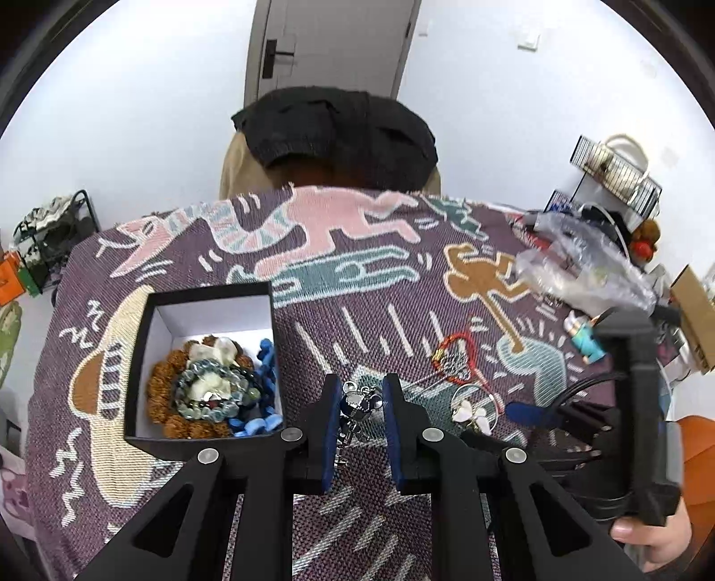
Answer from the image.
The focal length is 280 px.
I need to know which is nearer the camera, the point at (168,335) or the worktop at (188,250).

the point at (168,335)

I need to know which is nearer the camera, the point at (200,376) or the point at (279,319).

the point at (200,376)

I need to know which is nearer the camera, the point at (475,281) or the point at (364,540).

the point at (364,540)

Does the point at (455,192) fall at a range of less than 60 cm from the camera?

no

Along the viewing direction, how far away is the point at (468,97)?

87.7 cm

how far apart the point at (364,540) and the worktop at (188,250)

34.8 cm

Find the real distance, not the image one, between the point at (475,281) and the point at (168,335).

35.1 cm

